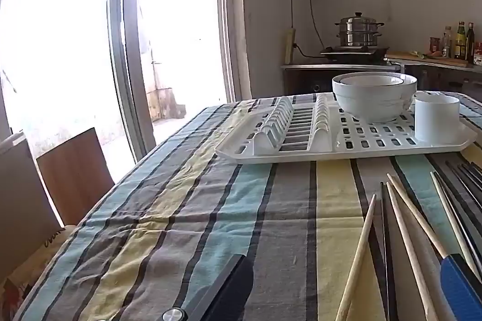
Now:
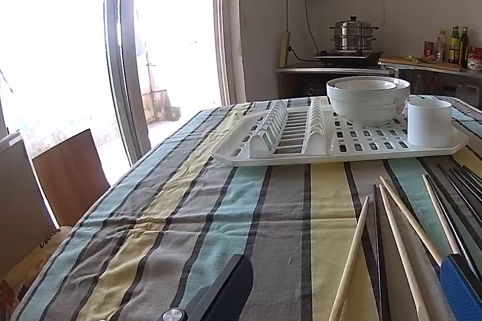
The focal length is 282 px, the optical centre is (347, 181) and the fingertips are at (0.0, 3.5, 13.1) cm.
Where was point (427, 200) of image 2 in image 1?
[435, 198]
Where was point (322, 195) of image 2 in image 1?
[328, 193]
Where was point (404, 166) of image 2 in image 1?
[412, 163]
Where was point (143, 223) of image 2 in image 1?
[146, 222]
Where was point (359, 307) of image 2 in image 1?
[365, 309]
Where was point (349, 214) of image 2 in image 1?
[356, 212]
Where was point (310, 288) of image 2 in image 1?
[315, 290]
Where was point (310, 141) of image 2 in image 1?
[316, 138]
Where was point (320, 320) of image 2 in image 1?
out of view
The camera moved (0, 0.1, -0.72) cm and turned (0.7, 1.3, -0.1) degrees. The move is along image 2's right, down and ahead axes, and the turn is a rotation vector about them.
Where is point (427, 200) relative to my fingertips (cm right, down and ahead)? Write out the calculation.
In image 1: (435, 198)
Lens distortion: small
With the camera's turn undone = (435, 198) rotated by (-0.7, -1.3, 0.1) degrees = (428, 201)
Disparity in x = 428 − 427 = 1 px, too small to triangulate
Depth by eye ≈ 30.0 cm
Right of the camera ≈ 8.8 cm
Down from the camera ≈ 2.1 cm
Offset = (right, down, depth) − fingertips = (8.8, 2.1, 30.0) − (0.0, 3.5, 13.1) = (8.8, -1.4, 16.9) cm
Between the fingers? no
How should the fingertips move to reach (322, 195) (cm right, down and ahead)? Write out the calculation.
In image 1: (328, 193)
Lens distortion: small
With the camera's turn undone = (328, 193) rotated by (-0.7, -1.3, 0.1) degrees = (322, 196)
Disparity in y = 196 − 195 = 1 px, too small to triangulate
Depth by eye ≈ 31.2 cm
Right of the camera = (x − centre x) × depth ÷ focal length = (322 − 347) × 31.2 ÷ 282 = -2.8 cm
Down from the camera = (y − centre y) × depth ÷ focal length = (195 − 181) × 31.2 ÷ 282 = 1.5 cm
Offset = (right, down, depth) − fingertips = (-2.8, 1.5, 31.2) − (0.0, 3.5, 13.1) = (-2.8, -2.0, 18.1) cm
Between the fingers? no
